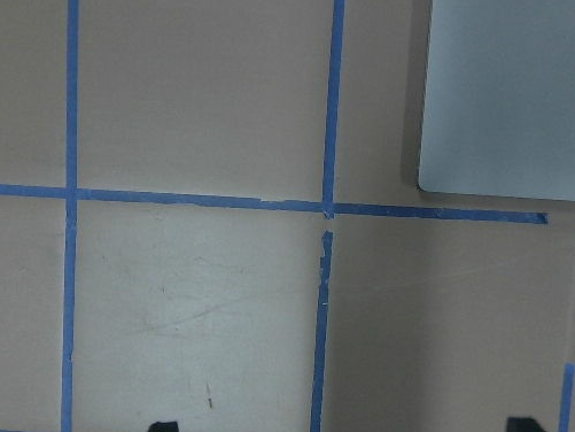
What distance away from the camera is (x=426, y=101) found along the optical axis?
483 mm

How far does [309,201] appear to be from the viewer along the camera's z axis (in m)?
0.499

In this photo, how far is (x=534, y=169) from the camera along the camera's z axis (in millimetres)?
482

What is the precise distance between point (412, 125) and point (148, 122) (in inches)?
9.59

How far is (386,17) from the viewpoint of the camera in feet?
1.606

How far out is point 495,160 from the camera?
483 millimetres

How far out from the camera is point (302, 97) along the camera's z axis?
495mm

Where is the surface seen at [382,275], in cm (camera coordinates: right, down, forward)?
(9.0, 5.6, 50.0)

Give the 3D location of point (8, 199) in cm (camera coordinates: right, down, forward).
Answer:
(-26.1, -1.5, 50.5)

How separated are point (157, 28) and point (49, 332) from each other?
0.303 m

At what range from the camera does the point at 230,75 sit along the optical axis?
49.5cm

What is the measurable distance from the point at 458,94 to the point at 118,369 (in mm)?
408

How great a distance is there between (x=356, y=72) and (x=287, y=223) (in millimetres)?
152

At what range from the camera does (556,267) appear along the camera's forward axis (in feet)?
1.625

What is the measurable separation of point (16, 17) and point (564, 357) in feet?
1.972

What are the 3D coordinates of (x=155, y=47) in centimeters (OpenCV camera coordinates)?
(-12.0, -15.3, 49.6)

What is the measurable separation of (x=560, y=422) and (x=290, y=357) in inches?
10.59

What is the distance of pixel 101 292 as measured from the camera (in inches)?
19.95
